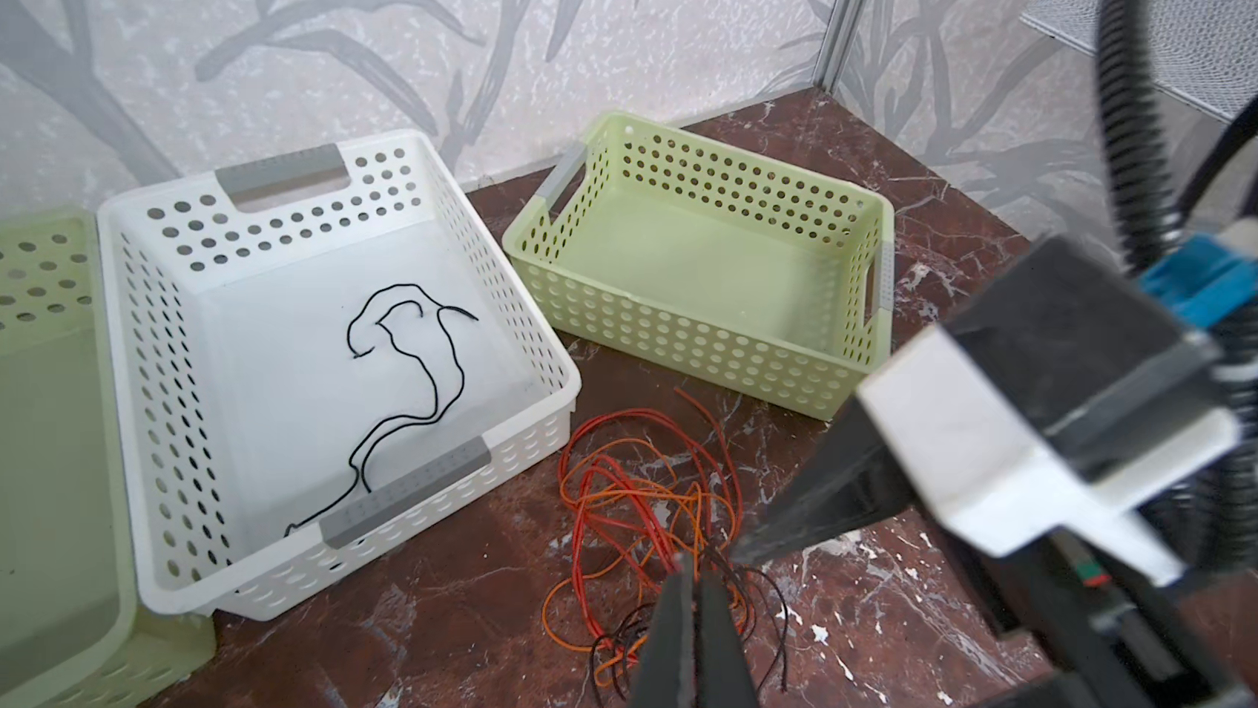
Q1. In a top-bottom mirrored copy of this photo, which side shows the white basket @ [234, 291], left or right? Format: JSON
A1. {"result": "left"}

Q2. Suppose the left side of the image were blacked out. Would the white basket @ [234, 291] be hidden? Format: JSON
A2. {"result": "yes"}

